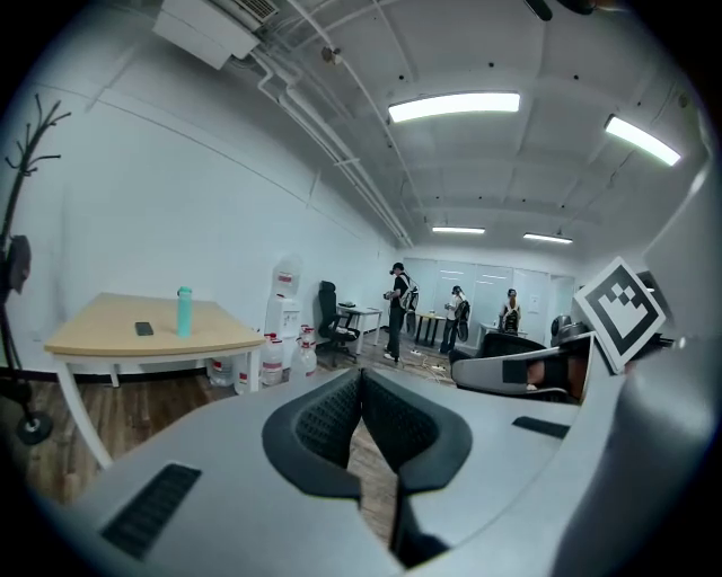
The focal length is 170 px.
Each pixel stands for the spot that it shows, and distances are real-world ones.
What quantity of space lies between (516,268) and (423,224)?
3501 millimetres

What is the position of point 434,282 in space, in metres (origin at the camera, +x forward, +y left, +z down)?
(5.613, -2.498, -0.062)

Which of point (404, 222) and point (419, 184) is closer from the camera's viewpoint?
point (419, 184)

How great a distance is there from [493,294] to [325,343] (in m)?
5.140

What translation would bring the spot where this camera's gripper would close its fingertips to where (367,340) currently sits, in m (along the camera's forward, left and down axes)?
(4.132, -0.138, 1.388)

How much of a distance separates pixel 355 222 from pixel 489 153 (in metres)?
3.245

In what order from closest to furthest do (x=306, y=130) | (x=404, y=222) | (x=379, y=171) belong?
1. (x=306, y=130)
2. (x=379, y=171)
3. (x=404, y=222)

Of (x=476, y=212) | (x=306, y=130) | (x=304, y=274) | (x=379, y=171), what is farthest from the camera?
(x=476, y=212)

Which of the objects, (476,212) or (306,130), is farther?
(476,212)

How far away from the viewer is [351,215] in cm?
360.2

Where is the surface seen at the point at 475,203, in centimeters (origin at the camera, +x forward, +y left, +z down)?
(424.2, -332.6, -236.2)

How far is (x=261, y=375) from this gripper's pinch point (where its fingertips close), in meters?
1.930

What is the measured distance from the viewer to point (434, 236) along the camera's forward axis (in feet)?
19.239

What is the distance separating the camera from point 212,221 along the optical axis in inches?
54.31

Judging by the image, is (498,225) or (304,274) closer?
(304,274)

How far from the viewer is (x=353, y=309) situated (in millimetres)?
3410

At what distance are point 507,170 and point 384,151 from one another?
281.7cm

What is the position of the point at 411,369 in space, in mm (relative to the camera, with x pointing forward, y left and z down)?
(2790, -873, 1496)

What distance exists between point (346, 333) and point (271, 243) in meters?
1.721

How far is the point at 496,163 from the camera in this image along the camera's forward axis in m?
2.688

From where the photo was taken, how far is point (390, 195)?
14.914 feet

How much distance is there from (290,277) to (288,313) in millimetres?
452

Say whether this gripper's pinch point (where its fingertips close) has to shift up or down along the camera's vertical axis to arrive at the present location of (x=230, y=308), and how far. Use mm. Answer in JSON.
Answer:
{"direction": "down", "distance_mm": 218}

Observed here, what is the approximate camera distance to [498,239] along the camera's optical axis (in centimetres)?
480.1

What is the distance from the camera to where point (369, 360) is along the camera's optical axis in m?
2.961

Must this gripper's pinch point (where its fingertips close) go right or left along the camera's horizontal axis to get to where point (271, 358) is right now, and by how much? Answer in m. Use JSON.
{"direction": "left", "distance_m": 0.967}

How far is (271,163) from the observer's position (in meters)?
1.821
